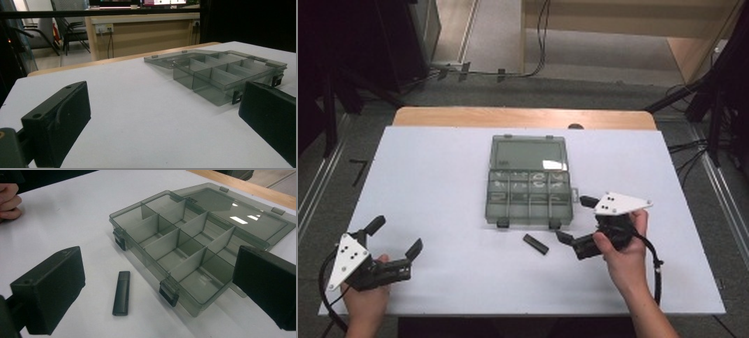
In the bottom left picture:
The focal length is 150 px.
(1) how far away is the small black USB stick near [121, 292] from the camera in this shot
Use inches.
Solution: 7.6
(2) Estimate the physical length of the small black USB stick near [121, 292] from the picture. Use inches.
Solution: 2.4
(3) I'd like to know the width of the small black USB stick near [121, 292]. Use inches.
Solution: 0.7
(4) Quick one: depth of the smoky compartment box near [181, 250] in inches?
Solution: 9.6
